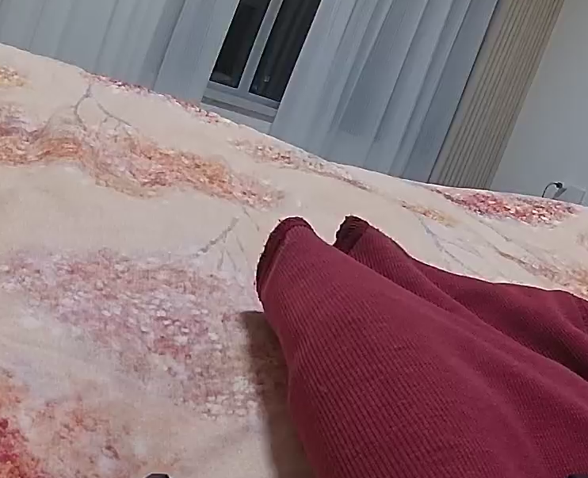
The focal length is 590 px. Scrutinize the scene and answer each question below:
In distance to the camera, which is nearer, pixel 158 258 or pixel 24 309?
pixel 24 309

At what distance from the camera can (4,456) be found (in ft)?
0.41

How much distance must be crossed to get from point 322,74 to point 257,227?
249.2cm

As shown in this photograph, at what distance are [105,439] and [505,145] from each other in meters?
3.17

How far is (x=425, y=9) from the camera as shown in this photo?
276.8cm

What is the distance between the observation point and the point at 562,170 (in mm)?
2553

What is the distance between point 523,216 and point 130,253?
76.0cm

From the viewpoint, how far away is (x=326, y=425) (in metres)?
0.15

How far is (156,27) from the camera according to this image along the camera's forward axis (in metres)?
2.49

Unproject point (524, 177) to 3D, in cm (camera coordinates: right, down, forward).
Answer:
(114.0, -33.5, 279.9)

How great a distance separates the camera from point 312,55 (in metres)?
2.71

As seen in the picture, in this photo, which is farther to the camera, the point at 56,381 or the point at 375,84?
the point at 375,84

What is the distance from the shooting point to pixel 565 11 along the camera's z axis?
9.226ft

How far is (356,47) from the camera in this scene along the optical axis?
2754 millimetres

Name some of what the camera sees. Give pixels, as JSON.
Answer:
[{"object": "dark red ribbed knit garment", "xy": [441, 397]}]

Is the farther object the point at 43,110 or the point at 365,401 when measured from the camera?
the point at 43,110

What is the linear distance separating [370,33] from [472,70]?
1.926 feet

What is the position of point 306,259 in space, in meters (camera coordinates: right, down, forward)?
(0.005, 0.008, 0.226)
